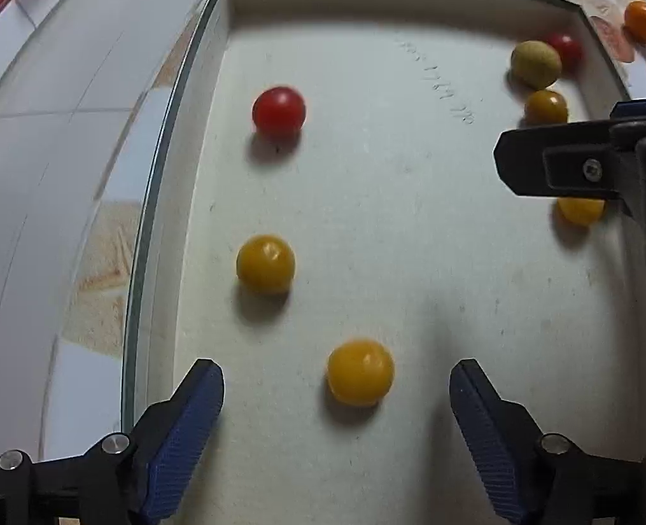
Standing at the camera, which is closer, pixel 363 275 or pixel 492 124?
pixel 363 275

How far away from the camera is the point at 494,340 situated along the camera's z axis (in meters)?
0.14

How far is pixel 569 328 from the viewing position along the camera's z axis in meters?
0.14

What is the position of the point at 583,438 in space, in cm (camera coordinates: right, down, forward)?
(10.7, 7.3, 12.4)

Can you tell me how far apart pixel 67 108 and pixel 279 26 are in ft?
3.52

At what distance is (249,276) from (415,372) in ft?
0.22

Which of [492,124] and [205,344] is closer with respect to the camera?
[205,344]

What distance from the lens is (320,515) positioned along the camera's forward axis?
0.396ft

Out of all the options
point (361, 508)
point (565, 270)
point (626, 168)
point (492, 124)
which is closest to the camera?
point (626, 168)

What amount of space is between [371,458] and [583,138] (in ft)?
0.40

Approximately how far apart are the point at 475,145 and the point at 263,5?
14.2 cm

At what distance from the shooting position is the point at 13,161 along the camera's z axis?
869 mm

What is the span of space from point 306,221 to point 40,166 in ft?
3.54

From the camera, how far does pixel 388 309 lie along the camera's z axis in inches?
5.58

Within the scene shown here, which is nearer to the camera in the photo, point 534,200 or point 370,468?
point 370,468

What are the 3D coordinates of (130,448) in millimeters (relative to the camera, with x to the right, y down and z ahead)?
(-43, 42, 73)

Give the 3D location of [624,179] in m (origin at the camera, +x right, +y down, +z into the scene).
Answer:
(0.065, -0.018, 0.066)

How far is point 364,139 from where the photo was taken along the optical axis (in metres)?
0.16

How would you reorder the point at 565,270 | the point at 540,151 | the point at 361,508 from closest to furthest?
the point at 540,151 < the point at 361,508 < the point at 565,270

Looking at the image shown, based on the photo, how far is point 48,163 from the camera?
0.86m

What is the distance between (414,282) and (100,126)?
1.03m

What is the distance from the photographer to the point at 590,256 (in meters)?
0.15

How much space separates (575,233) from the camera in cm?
15.0
